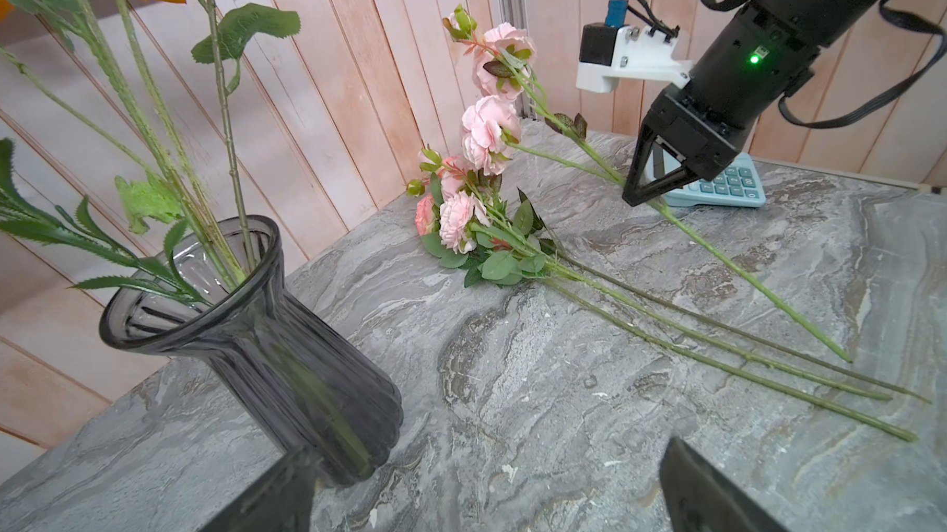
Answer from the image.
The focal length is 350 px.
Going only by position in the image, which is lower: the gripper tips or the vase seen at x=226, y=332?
The gripper tips are lower in the image.

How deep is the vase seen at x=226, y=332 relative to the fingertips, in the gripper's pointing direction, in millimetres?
84 millimetres.

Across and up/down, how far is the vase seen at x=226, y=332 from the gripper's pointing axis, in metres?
It's 0.136 metres to the left and 0.028 metres down.

